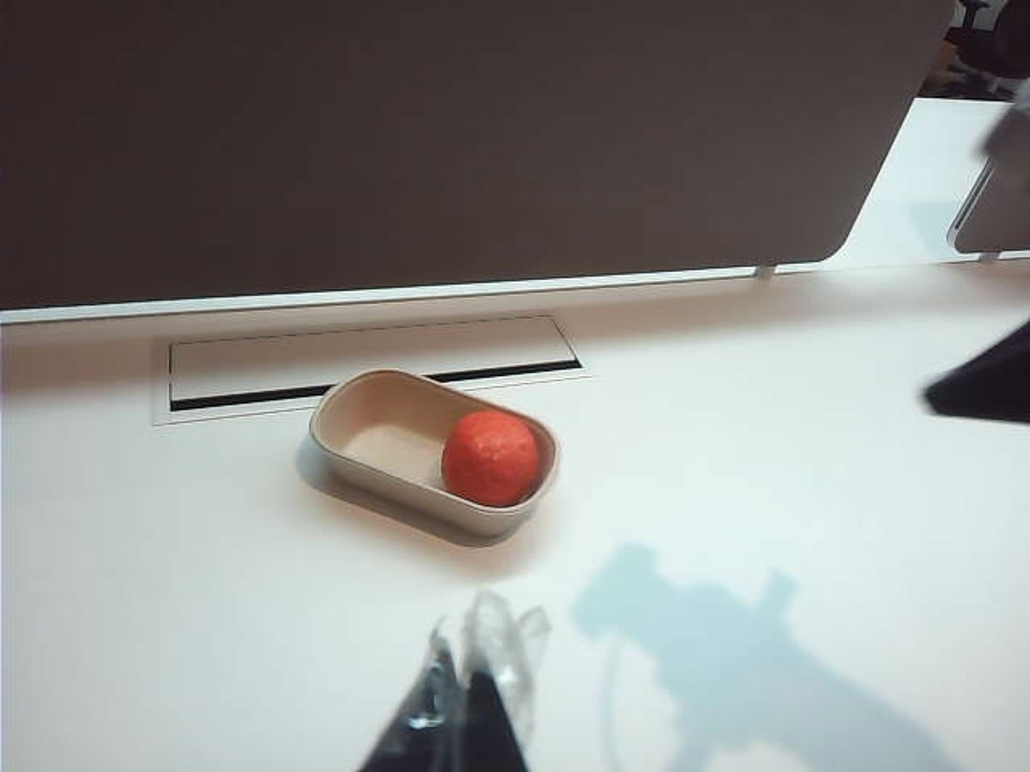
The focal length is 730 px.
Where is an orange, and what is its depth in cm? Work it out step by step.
Location: (491, 457)
Endpoints: (446, 442), (537, 473)
Size in the image = √((537 − 446)² + (473 − 442)²) = 96 px
True size ≈ 7.1 cm
Distance from the camera = focal length × true size ÷ size in the image = 730 × 7.1 ÷ 96 = 54.0 cm
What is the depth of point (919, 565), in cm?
58.9
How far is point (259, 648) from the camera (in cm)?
45.3
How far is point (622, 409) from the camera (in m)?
0.686
